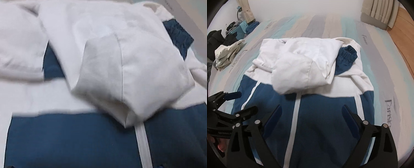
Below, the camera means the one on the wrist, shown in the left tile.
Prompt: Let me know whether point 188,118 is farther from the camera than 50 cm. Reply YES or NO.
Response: NO

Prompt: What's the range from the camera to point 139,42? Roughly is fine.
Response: approximately 18 cm

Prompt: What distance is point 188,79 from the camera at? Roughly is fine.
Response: approximately 21 cm

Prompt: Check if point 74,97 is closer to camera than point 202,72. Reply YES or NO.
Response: YES

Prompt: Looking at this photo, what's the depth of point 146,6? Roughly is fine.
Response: approximately 40 cm

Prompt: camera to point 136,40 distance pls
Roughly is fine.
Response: approximately 18 cm

